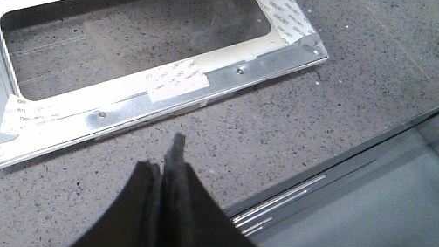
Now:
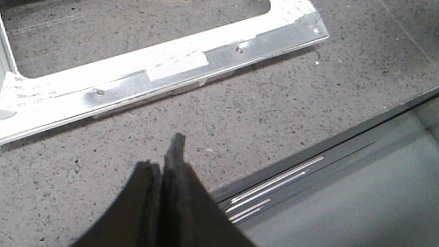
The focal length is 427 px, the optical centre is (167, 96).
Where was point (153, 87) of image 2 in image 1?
[154, 109]
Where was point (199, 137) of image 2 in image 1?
[201, 158]
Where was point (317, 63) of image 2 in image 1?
[317, 83]
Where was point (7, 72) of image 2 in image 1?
[10, 95]
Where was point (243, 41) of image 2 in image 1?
[243, 62]
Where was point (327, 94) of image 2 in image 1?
[328, 114]
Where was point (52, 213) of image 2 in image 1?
[54, 236]
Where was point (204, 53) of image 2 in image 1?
[205, 75]
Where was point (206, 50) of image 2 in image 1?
[207, 71]
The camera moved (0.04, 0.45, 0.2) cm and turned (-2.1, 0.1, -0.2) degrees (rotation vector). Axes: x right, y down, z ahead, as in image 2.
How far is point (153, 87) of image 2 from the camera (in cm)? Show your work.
Same point in image 1: (154, 109)
Lens distortion: small
Without the rotation = (154, 109) rotated by (2.1, -0.1, 0.2) degrees = (153, 93)
Disparity in y = 93 - 87 = 6 px, too small to triangulate
Depth ≈ 32.4 cm
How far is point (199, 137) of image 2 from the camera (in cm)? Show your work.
Same point in image 1: (201, 158)
Lens distortion: small
Without the rotation = (201, 158) rotated by (2.1, -0.1, 0.2) degrees = (200, 142)
Disparity in y = 142 - 137 = 5 px, too small to triangulate
Depth ≈ 34.6 cm
